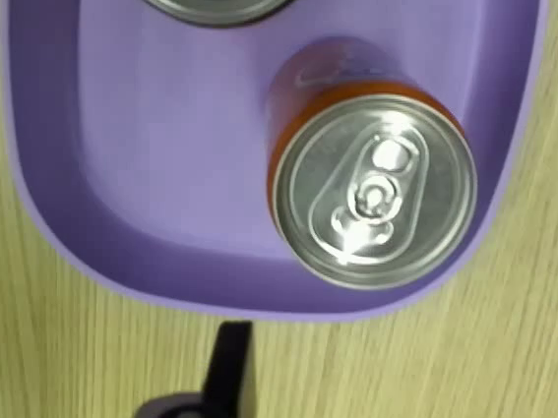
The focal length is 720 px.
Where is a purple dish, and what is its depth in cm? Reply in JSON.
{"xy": [138, 155], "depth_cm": 28.9}
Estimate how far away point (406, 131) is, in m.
0.182
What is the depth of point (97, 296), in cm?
31.7
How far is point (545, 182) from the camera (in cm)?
30.3
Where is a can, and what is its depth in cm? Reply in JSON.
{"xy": [370, 172], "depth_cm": 18.4}
